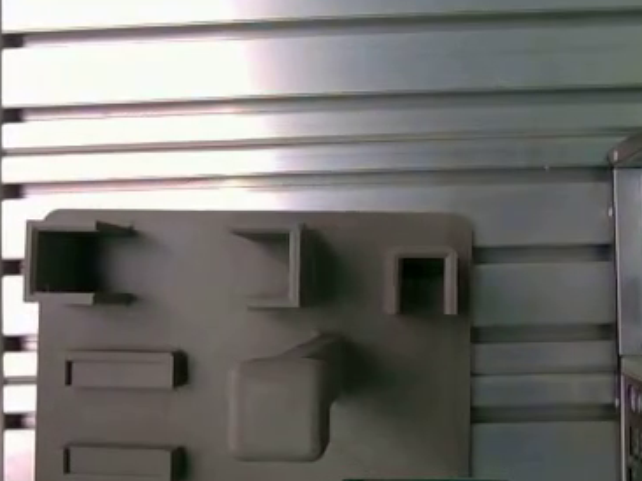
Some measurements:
Operator: Depth to point [181, 437], please.
Robot: 35.1 centimetres
Operator: Could you estimate how far point [164, 123] is from the camera?
Robot: 37.2 centimetres
Operator: Could you estimate how far the grey tray at pixel [179, 418] is from the camera?
Robot: 35.2 centimetres
Operator: At what distance from the camera does point [548, 237] appear?
Robot: 34.0 centimetres
Operator: What's the depth to point [176, 357]?
Robot: 34.7 centimetres
Operator: camera to point [97, 320] distance pls
Robot: 36.2 centimetres
Operator: Checking: how far is point [25, 172] from my camera right now?
Robot: 38.0 centimetres
Operator: What distance is there between point [176, 357] and the grey tray at pixel [179, 418]?
Robot: 3.2 centimetres
